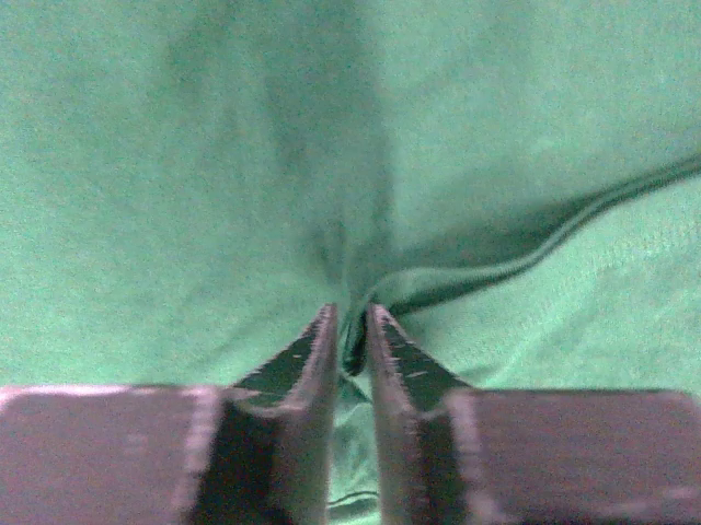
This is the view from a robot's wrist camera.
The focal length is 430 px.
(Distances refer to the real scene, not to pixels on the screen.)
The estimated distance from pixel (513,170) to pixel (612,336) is 7.8 centimeters.
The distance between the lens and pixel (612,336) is 16.1 centimeters.
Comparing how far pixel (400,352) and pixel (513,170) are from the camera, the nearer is pixel (400,352).
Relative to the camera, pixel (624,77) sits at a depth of 12.5 centimeters.
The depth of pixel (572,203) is 14.4 centimeters.
